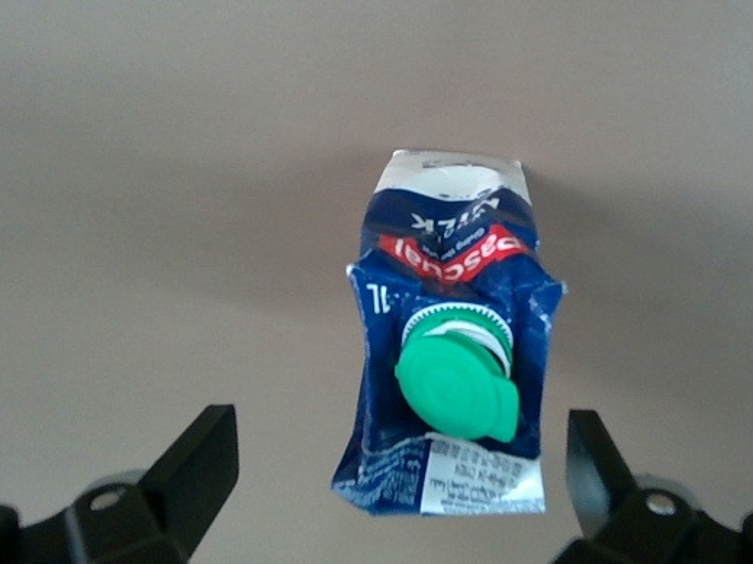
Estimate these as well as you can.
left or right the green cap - Right
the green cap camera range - 131 mm
